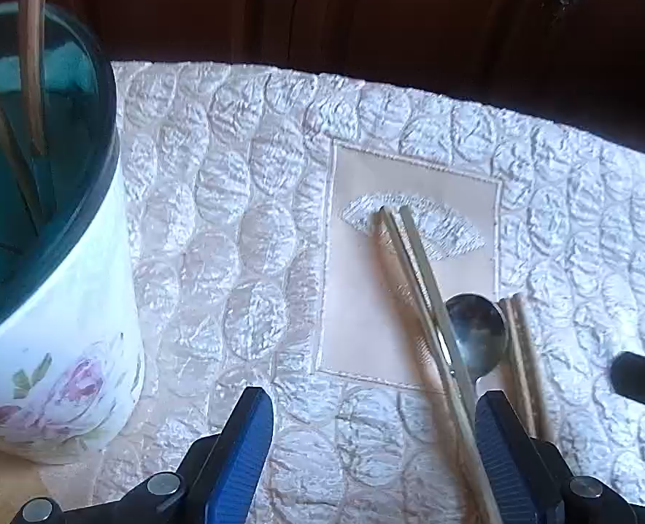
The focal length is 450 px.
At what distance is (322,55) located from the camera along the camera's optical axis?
653 mm

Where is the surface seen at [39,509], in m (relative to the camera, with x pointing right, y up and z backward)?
(-0.058, -0.047, -0.066)

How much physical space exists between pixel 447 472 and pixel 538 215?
0.524 ft

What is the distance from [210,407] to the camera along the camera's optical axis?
0.586ft

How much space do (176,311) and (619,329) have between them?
248mm

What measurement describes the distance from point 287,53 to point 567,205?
0.53 meters

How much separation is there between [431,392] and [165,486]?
0.14m

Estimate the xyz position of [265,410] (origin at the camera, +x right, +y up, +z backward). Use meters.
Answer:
(-0.016, -0.039, -0.114)

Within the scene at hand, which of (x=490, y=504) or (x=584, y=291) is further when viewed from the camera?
(x=584, y=291)

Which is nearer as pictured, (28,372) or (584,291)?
(28,372)

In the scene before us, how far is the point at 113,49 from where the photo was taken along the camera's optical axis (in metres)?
0.60

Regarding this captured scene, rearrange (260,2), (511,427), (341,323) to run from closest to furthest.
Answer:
1. (511,427)
2. (341,323)
3. (260,2)

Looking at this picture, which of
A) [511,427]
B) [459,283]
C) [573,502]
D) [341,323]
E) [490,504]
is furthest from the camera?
[459,283]

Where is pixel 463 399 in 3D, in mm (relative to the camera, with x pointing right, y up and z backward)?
(63, -62, -189)

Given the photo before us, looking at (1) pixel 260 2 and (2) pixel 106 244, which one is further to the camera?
(1) pixel 260 2

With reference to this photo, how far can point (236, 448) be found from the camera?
9.1 centimetres

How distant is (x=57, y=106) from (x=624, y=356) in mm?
235

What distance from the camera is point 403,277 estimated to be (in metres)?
0.23

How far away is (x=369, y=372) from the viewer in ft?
0.64

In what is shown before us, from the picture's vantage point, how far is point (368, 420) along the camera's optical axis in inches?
7.16

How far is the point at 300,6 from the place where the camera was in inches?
23.07

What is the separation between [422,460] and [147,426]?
11.7 centimetres

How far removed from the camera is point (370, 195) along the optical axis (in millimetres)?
246
